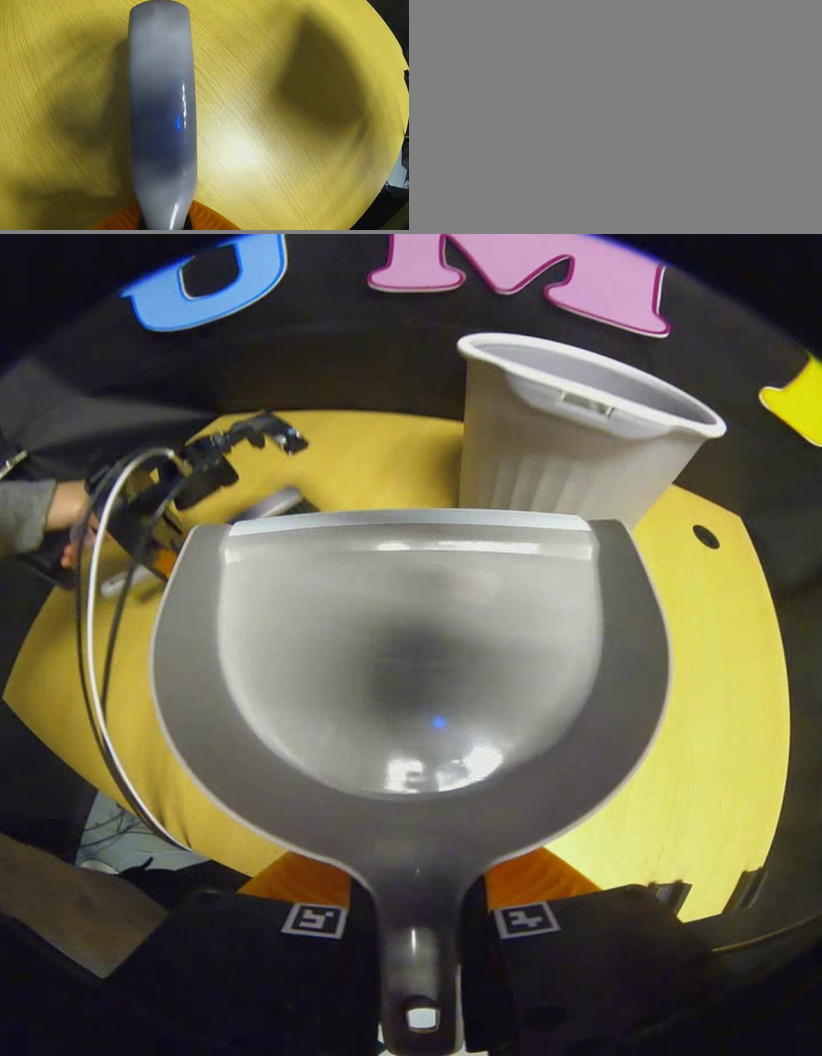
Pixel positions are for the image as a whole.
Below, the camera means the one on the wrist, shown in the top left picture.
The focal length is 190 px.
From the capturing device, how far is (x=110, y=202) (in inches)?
4.69

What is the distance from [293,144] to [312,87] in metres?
0.07

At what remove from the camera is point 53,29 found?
112 mm

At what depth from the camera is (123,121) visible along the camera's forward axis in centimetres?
12.7

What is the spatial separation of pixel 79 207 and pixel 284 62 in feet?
0.77

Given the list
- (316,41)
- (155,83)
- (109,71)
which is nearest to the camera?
(155,83)

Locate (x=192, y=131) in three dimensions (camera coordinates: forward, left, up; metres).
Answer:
(0.101, 0.006, -0.010)

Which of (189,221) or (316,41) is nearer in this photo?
(189,221)

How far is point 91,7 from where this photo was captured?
122mm

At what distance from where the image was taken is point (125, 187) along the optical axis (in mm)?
123

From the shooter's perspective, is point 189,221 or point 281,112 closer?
point 189,221

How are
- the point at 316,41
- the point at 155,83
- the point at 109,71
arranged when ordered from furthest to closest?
the point at 316,41 > the point at 109,71 > the point at 155,83

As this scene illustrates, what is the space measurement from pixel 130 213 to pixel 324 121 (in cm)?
20.4

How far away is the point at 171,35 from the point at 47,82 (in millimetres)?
112

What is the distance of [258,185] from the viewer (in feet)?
0.49

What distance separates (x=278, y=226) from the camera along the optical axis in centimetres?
15.6

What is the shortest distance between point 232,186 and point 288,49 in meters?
0.15

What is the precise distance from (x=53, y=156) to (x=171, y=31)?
0.448ft

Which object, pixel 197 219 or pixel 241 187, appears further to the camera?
pixel 241 187

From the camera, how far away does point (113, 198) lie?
120mm

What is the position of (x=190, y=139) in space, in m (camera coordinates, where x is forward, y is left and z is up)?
(0.099, 0.007, -0.015)

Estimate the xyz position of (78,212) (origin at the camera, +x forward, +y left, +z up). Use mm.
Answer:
(111, 99, -96)

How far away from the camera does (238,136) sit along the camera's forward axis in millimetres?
147
